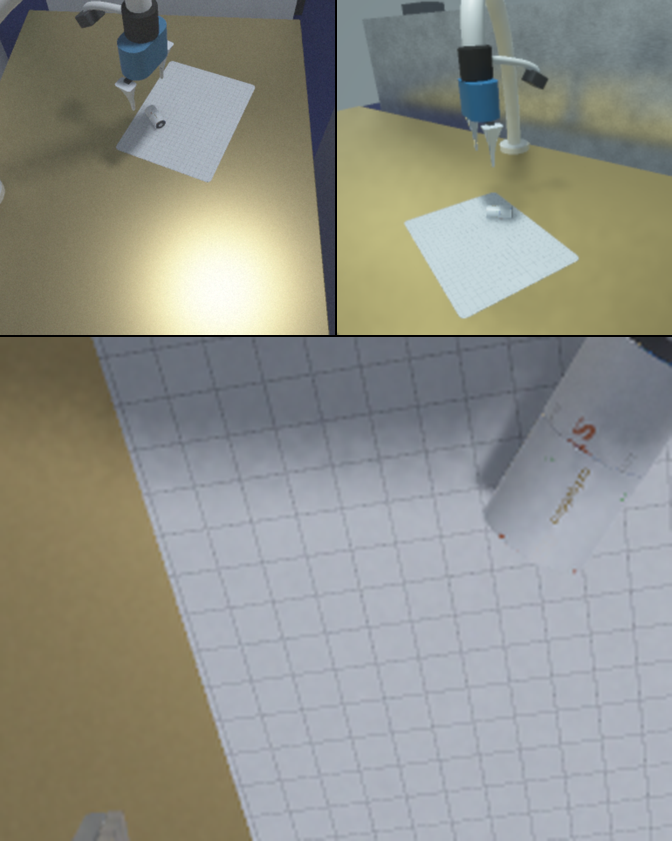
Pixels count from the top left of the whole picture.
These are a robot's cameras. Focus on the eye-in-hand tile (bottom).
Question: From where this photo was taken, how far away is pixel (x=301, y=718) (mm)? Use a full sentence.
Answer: The scene depth at pixel (x=301, y=718) is 302 millimeters.

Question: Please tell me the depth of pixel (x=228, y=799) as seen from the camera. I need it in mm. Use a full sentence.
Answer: Along the camera's viewing axis, pixel (x=228, y=799) is 318 millimeters out.

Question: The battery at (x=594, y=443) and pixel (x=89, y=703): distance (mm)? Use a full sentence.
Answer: The actual distance between the battery at (x=594, y=443) and pixel (x=89, y=703) is close to 148 millimeters.

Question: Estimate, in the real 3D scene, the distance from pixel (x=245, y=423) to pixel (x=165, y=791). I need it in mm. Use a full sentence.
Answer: The segment joining pixel (x=245, y=423) and pixel (x=165, y=791) has a length of 109 millimeters.

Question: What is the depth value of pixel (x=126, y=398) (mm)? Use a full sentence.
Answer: The z-distance from the camera to pixel (x=126, y=398) is 265 millimeters.

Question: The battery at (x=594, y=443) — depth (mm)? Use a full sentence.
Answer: The battery at (x=594, y=443) appears at a camera distance of 234 millimeters.

